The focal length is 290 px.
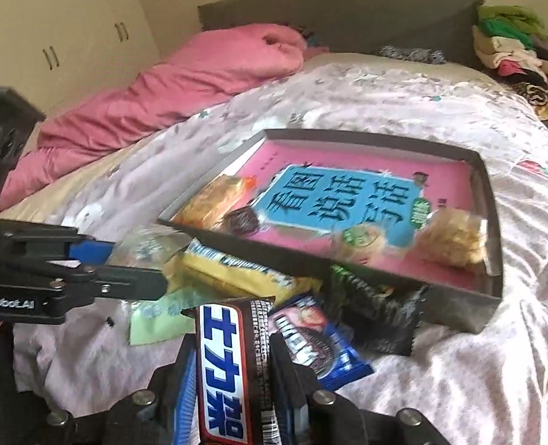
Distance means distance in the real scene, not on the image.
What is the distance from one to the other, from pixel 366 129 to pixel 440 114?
0.225m

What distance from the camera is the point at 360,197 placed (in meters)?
0.286

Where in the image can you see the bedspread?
(497,410)

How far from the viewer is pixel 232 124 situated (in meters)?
0.557

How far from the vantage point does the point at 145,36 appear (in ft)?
7.539

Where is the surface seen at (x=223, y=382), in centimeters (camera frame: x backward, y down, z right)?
(-9.0, 5.6, -1.7)

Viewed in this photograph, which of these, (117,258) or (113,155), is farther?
(113,155)

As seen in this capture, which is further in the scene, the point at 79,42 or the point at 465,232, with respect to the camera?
the point at 79,42

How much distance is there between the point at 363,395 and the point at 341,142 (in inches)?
12.25

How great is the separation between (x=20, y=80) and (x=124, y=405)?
254.2 cm

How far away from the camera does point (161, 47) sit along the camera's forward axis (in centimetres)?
243.4

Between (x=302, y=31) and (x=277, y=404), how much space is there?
204.0 cm

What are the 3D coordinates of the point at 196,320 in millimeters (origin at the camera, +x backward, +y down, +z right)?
(-104, 37, -29)

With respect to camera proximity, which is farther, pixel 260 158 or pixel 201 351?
pixel 260 158

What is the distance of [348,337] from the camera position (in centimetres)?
16.6

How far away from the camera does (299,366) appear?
0.295 feet

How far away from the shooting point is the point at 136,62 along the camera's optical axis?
230.1 cm

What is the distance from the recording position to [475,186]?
0.259 metres
